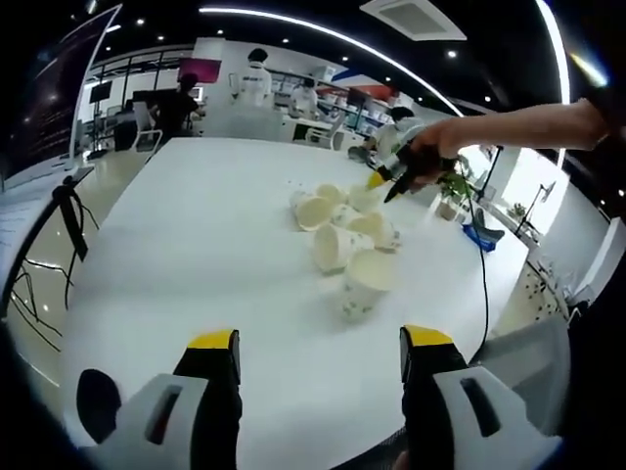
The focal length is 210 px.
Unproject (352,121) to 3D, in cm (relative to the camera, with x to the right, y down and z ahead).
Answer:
(79.1, -260.7, 427.6)

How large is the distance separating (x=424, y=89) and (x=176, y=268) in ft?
21.94

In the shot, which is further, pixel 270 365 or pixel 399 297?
pixel 399 297

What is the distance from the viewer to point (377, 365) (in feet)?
0.71

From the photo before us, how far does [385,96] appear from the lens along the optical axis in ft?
16.17

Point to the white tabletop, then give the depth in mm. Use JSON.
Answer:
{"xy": [196, 235], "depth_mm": 322}

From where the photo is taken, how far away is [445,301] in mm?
346

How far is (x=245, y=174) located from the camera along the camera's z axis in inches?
23.03

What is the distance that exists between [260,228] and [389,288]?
0.27 meters

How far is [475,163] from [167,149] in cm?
253.9

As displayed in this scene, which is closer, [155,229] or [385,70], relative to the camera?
[155,229]

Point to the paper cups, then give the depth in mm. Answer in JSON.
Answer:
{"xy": [341, 235], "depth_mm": 315}

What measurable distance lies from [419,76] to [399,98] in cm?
180.5

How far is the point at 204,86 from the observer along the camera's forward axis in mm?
1961

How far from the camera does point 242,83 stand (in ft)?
5.65

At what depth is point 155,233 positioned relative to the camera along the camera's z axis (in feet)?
0.95

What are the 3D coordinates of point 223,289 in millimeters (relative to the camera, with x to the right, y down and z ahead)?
(-130, 75, 255)

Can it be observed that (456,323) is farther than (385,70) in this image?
No

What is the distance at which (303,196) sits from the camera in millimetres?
412
